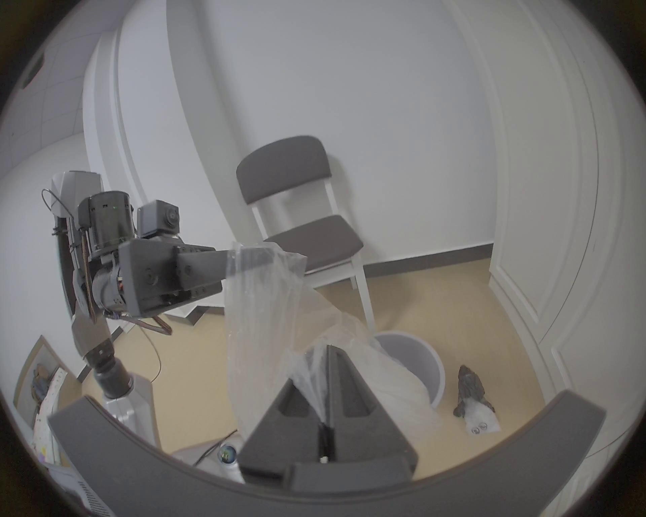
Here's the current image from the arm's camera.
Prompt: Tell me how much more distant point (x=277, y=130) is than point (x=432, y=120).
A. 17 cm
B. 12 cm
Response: A

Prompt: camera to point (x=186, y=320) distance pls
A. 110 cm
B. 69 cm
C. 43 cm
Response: A

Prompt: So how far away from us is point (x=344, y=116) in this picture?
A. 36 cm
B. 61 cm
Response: B

